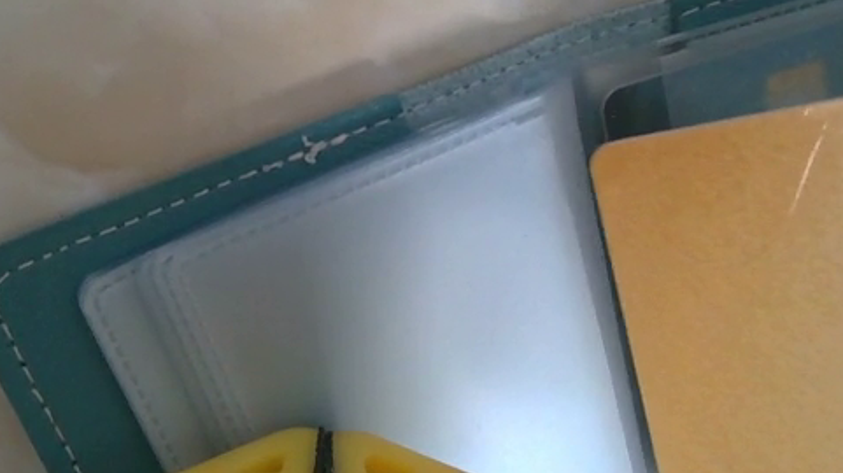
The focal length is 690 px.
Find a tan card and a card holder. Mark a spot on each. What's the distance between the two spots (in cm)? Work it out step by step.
Tan card: at (749, 225), depth ≈ 8.7 cm
Card holder: at (414, 298), depth ≈ 9.3 cm
Offset across the image ≈ 4.3 cm
Depth offset = 9.3 - 8.7 = 0.6 cm
Straight-line distance = √(offset across the image² + depth offset²) = √(4.3² + 0.6²) = 4.3 cm
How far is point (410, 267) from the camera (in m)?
0.092
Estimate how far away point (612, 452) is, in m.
0.109
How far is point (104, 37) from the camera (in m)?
0.081
